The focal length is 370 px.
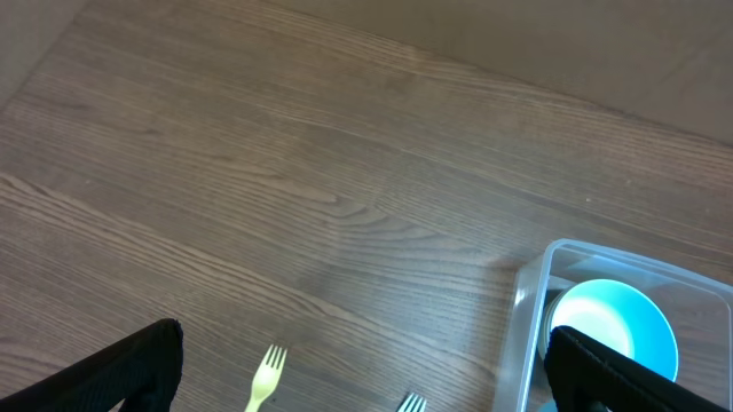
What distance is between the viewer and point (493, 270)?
441 mm

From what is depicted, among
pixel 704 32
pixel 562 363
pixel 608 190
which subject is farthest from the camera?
pixel 608 190

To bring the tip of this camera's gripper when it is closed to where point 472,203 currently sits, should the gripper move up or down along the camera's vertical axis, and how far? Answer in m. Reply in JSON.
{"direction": "up", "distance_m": 0.039}

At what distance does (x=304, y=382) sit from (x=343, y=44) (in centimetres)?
45.1

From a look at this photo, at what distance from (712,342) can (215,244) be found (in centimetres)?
58.4

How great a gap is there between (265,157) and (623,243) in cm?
46.0

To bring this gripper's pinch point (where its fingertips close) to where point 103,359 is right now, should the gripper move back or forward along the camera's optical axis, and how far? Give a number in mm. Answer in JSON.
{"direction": "back", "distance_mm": 26}

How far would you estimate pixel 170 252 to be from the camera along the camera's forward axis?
441mm

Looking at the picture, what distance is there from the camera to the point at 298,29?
547 millimetres

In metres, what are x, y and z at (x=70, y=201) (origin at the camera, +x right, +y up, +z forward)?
(-0.372, 0.006, 0.459)

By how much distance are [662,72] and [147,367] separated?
55.9 cm

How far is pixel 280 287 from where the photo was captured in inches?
16.95

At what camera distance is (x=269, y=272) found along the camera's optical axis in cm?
43.6

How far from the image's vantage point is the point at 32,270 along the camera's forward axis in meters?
0.43

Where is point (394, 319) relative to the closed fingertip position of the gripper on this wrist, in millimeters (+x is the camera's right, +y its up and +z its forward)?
(30, -94, 326)

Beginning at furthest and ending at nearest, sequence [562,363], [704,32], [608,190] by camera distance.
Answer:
1. [608,190]
2. [704,32]
3. [562,363]

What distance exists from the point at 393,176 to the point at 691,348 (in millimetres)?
392

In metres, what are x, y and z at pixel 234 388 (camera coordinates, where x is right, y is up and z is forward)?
(-0.144, -0.195, 0.397)

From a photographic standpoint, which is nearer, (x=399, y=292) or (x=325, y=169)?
(x=399, y=292)

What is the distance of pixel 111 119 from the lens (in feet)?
1.63

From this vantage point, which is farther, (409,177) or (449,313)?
(409,177)

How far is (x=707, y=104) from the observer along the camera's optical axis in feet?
1.47

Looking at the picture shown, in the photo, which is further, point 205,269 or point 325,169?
point 325,169

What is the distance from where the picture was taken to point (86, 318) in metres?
0.42

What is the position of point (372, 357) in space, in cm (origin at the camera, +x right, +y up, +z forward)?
(0.5, -16.6, 40.9)

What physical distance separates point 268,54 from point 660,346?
58.4 centimetres

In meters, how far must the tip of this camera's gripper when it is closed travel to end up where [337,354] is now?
0.34
